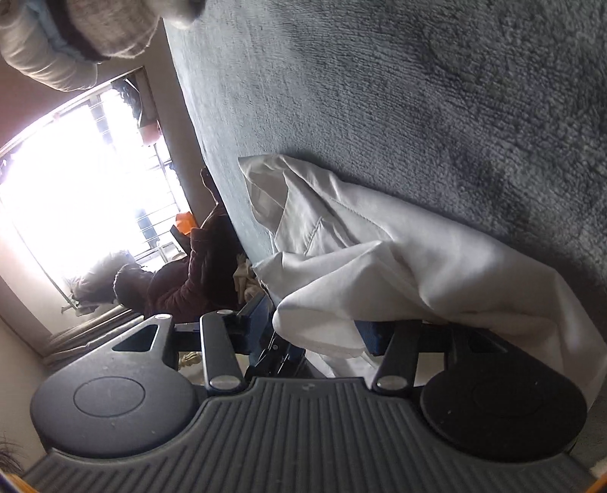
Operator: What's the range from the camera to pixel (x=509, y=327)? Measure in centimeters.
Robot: Roughly 6.9 cm.
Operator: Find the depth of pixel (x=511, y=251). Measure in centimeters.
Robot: Roughly 6.0 cm.
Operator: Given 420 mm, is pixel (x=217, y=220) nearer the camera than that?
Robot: No.
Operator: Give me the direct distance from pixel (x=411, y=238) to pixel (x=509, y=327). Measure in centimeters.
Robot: Roughly 4.4 cm.
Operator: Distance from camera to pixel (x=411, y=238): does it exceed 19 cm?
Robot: No.
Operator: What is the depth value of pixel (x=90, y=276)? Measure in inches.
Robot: Roughly 72.7 in.
